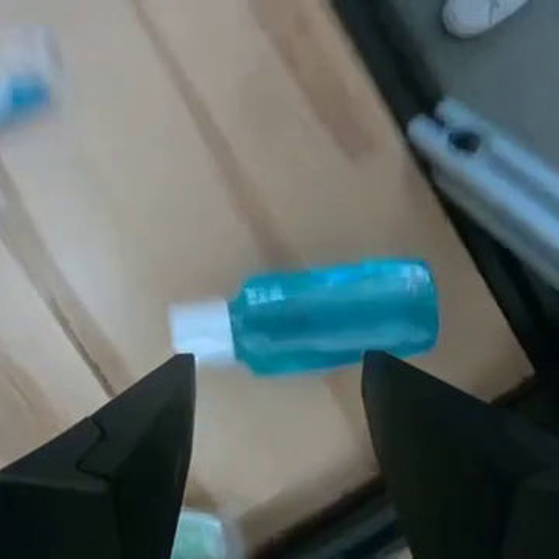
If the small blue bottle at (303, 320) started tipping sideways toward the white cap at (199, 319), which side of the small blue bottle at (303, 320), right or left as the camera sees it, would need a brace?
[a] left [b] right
a
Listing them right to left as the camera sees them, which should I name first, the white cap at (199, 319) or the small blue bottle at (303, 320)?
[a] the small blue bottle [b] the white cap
a
